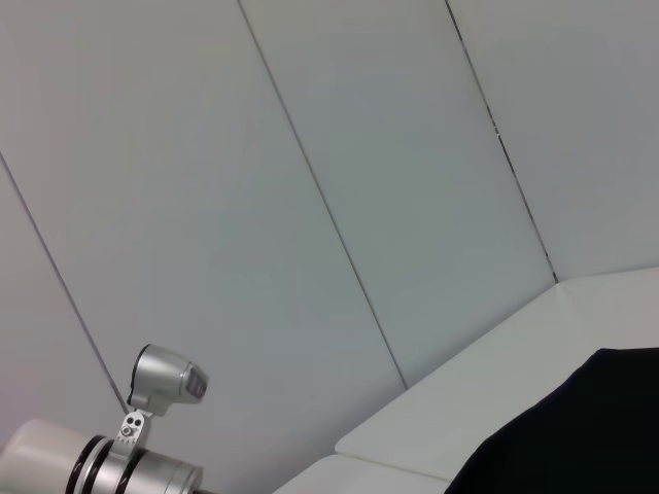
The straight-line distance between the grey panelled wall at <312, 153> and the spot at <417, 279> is 27.4cm.
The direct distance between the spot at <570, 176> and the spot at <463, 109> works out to 21.7cm.
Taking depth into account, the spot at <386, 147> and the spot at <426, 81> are 14.8cm apart.
